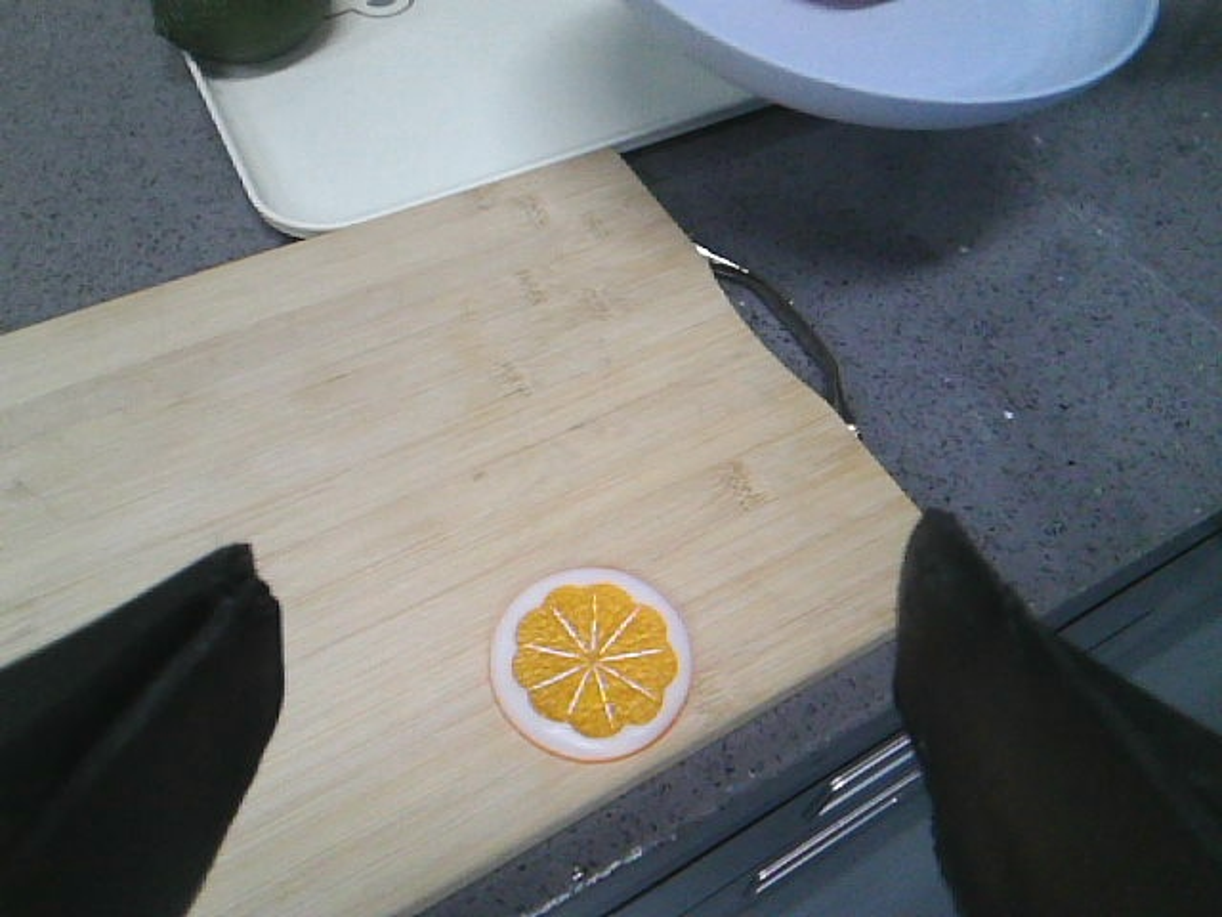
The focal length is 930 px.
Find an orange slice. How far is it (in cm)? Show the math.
Location: (592, 654)
Edge pixels: (493, 663), (690, 663)
Apparent span = 690 - 493 = 197 px
True span ~ 5.7 cm
Depth = focal length * true span / apparent span = 930 * 5.7 / 197 = 26.9 cm
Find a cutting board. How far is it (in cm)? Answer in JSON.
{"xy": [447, 402], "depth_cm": 32.9}
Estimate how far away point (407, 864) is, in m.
0.24
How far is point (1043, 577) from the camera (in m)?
0.31
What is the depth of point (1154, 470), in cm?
34.1
